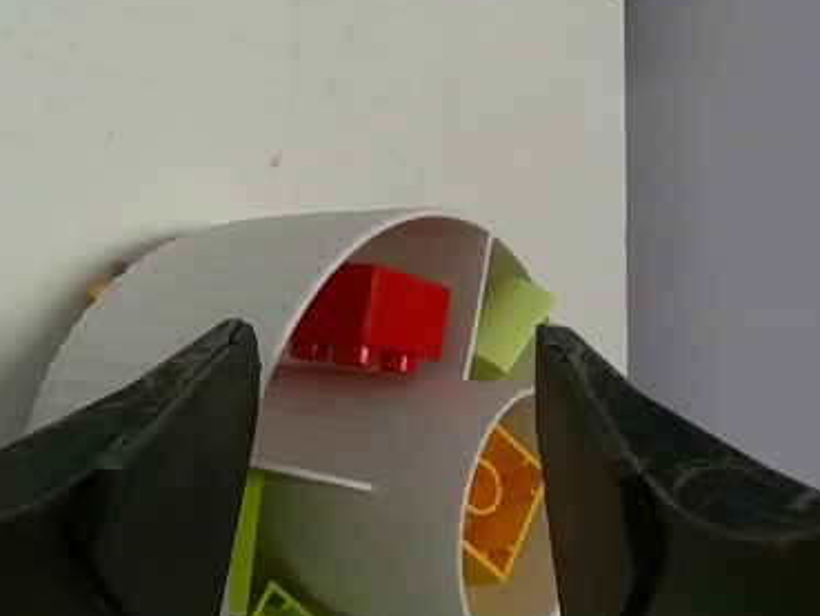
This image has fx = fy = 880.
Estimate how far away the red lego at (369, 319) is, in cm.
20.2
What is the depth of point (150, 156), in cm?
26.2
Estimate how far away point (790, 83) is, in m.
0.579
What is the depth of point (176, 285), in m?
0.206
